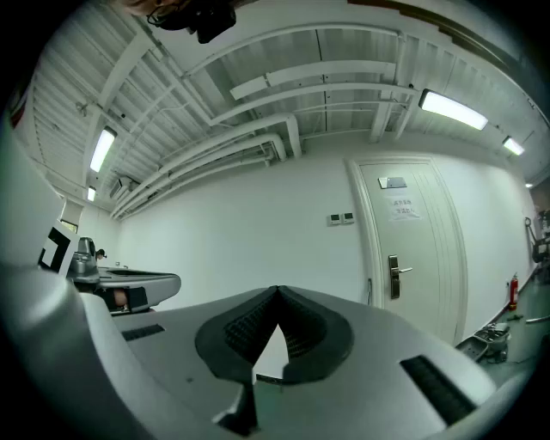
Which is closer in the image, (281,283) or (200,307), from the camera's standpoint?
(200,307)

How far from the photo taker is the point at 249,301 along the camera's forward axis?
7.6 cm

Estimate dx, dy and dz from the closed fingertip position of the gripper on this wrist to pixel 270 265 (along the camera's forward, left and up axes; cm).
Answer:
(96.1, 4.7, -31.8)

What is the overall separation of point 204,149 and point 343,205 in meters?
1.446

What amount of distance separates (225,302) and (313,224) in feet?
3.471

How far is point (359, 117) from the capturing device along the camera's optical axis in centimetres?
110.3

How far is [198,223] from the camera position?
1444 millimetres

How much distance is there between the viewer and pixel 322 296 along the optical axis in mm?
82

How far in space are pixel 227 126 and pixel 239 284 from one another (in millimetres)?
1535

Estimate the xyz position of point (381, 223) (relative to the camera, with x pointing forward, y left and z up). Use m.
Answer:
(0.910, -0.877, -0.020)

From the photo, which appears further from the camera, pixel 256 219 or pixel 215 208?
pixel 215 208

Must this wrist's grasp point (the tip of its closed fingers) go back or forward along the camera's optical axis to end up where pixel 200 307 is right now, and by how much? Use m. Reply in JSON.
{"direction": "back", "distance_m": 0.045}

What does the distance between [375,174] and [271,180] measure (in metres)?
1.055

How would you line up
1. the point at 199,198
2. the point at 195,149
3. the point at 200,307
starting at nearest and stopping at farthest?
the point at 200,307 → the point at 195,149 → the point at 199,198

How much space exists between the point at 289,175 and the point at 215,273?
4.101ft

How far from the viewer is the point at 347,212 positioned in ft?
3.348

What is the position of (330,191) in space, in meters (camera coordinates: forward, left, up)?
(1.120, -0.490, 0.276)

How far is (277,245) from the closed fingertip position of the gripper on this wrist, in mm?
1011

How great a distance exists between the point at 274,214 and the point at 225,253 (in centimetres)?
62.2

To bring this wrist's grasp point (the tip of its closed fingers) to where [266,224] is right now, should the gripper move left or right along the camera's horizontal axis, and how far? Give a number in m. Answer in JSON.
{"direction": "left", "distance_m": 0.084}

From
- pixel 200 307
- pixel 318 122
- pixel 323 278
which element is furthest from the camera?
pixel 318 122

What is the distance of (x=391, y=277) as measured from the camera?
2.504ft

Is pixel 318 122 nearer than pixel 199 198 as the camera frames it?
Yes

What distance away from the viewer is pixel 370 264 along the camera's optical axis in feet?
2.716

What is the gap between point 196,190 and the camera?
1648mm

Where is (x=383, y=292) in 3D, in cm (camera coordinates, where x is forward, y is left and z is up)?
(75.1, -81.8, -54.5)

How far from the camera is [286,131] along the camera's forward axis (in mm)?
1321
